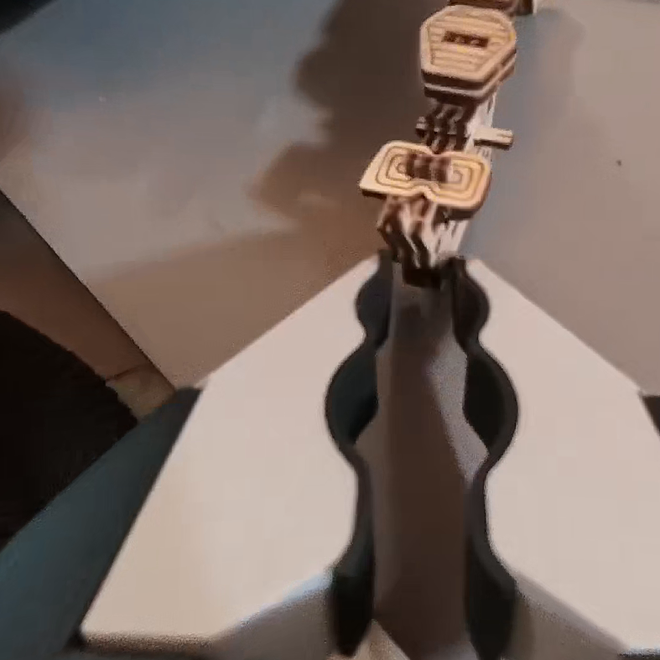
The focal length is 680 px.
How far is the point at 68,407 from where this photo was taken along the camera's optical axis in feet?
0.722

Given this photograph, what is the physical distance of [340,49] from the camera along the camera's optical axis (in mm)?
186

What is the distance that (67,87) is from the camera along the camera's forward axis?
218 mm

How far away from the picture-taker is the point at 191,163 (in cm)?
19.4

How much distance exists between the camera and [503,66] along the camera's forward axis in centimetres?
13.5

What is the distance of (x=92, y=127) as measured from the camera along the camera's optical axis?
0.689ft

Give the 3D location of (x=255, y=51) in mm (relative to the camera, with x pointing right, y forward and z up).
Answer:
(-19, 196, 80)

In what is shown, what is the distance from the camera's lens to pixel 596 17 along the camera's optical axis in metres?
0.160

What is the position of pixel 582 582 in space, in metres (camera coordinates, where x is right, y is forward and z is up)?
(0.026, 0.066, -0.026)

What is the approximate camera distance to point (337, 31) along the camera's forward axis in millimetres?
188

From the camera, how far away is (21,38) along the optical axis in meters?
0.230

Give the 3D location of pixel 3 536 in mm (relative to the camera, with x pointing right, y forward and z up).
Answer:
(-77, 178, -50)
